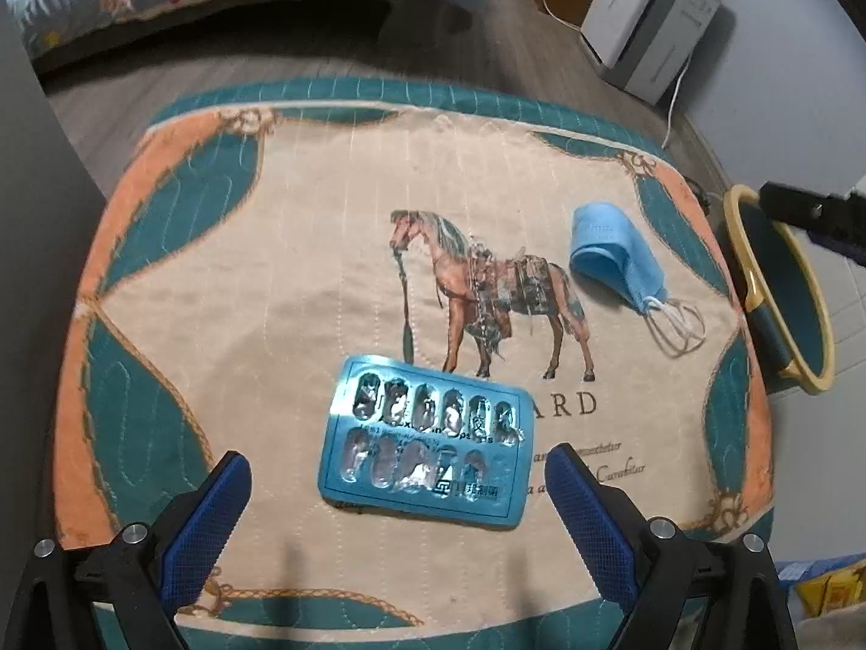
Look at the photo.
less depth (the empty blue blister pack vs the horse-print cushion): the empty blue blister pack
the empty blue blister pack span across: 6.8cm
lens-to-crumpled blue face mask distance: 19.4cm
